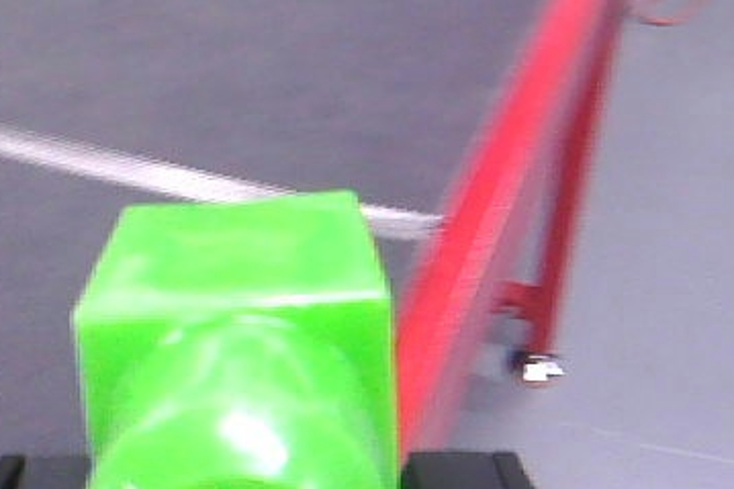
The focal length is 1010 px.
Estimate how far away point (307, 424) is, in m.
0.096
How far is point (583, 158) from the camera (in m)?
1.308
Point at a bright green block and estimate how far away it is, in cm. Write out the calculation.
Location: (234, 324)
Endpoints: (89, 488), (396, 479)
Apparent size = √((396 - 89)² + (488 - 479)²) = 307 px
Real size ≈ 3.1 cm
Depth = focal length × real size / apparent size = 1010 × 3.1 / 307 = 10.2 cm
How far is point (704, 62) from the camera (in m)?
2.158
